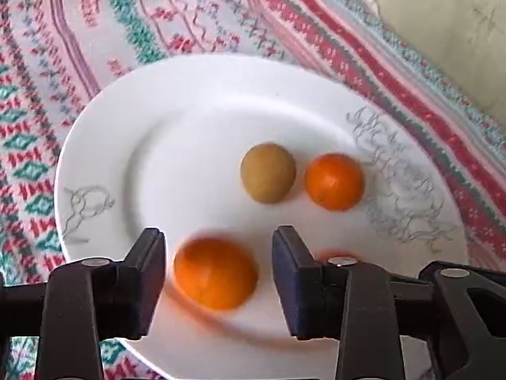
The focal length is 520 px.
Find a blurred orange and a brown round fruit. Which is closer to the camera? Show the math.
Blurred orange: at (216, 274), depth ≈ 18.8 cm
Brown round fruit: at (267, 173), depth ≈ 23.4 cm
Depths: 18.8 < 23.4
Closer: blurred orange
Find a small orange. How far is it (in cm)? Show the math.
Pixel: (334, 182)
Edges: (303, 183), (364, 183)
Size in pixels = 364 − 303 = 61 px
True size ≈ 3.0 cm
Depth = focal length × true size ÷ size in pixels = 520 × 3.0 ÷ 61 = 25.6 cm
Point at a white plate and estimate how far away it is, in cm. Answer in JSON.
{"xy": [97, 163], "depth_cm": 22.7}
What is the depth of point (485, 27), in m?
0.348
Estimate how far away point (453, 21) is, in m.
0.371
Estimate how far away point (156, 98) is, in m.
0.269
